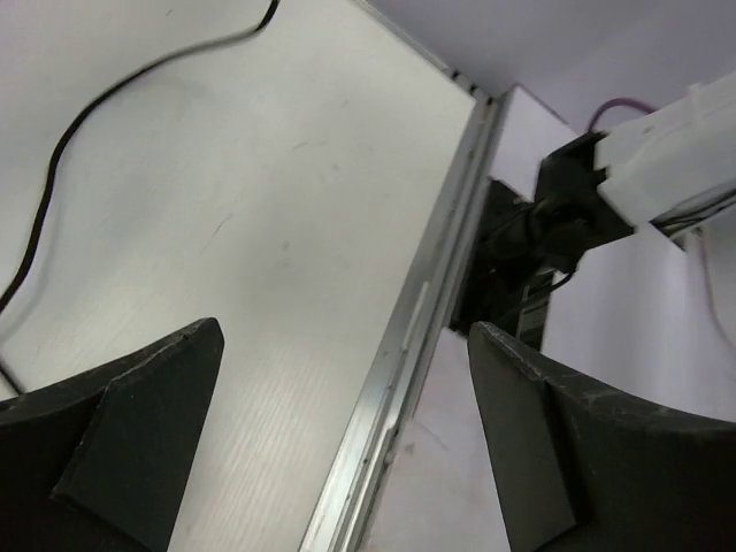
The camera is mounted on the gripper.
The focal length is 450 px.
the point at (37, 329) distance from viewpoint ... 26.3 centimetres
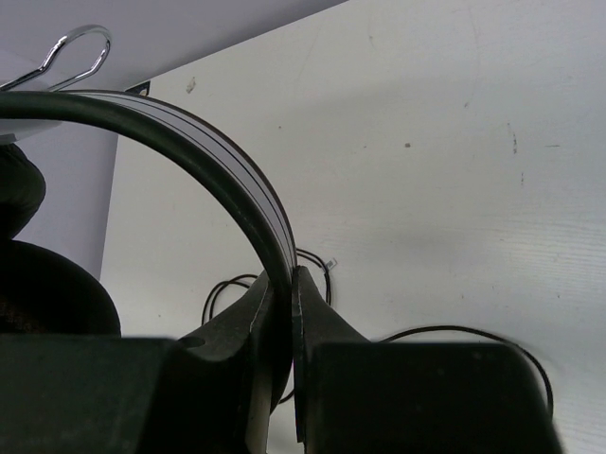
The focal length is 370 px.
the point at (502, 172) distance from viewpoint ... 37.0 centimetres
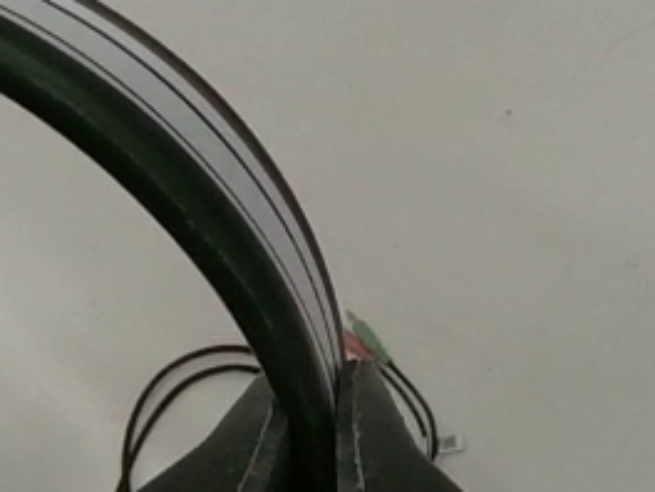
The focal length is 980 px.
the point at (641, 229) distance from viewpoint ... 55.9 centimetres
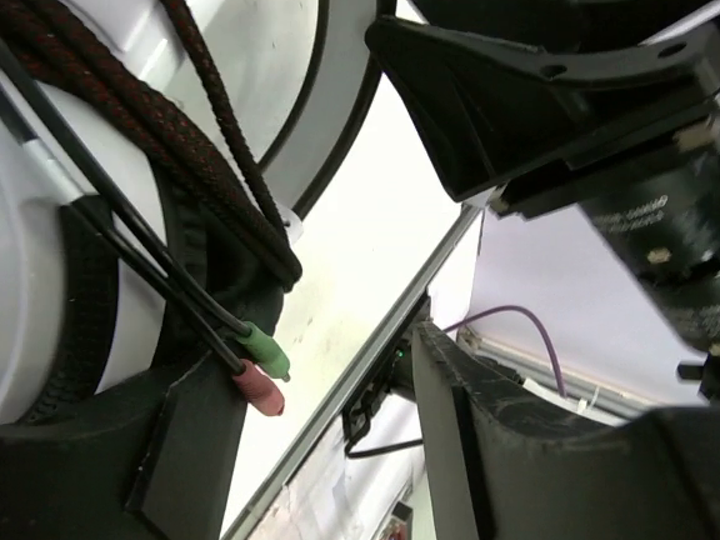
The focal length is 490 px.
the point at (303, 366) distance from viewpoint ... 40.2 centimetres
